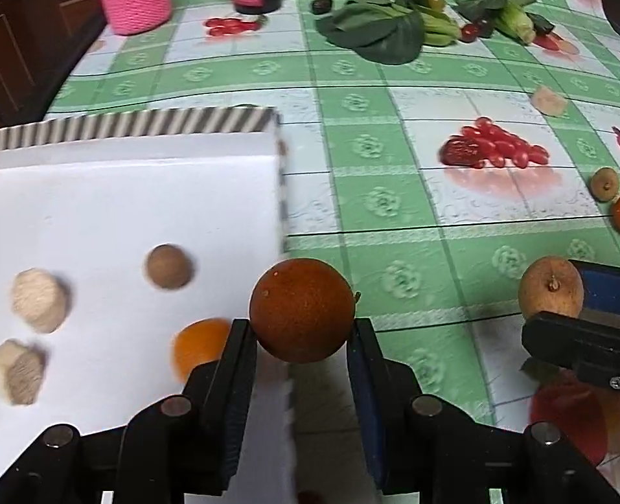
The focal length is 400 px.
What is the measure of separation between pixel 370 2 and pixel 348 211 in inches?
9.60

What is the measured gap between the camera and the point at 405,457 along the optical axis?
7.2cm

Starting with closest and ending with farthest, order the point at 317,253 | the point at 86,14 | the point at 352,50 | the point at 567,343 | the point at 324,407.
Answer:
1. the point at 567,343
2. the point at 324,407
3. the point at 317,253
4. the point at 352,50
5. the point at 86,14

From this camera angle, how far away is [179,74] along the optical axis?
0.309m

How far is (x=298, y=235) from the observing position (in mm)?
219

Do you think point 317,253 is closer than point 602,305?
No

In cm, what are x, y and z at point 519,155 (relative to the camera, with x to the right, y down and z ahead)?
(15.4, -6.8, 25.7)

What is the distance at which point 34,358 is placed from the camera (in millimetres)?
153

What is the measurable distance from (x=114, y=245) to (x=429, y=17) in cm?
34.2

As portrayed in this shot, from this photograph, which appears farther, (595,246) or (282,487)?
(595,246)

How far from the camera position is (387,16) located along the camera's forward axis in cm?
32.4

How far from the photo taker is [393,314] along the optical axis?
193mm

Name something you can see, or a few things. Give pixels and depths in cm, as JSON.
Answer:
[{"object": "striped tray", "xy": [105, 124], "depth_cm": 21.8}, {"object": "small brown ball", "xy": [170, 266], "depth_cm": 18.0}, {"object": "worktop", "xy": [384, 166], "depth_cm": 24.8}, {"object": "round brown-orange fruit", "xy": [301, 308], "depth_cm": 10.8}]

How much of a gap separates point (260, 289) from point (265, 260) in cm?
9.2

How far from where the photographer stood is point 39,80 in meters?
0.318

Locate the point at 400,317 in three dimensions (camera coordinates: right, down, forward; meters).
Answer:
(0.044, 0.032, 0.192)

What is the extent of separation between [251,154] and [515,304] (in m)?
0.180

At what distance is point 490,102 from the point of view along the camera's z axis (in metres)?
0.292
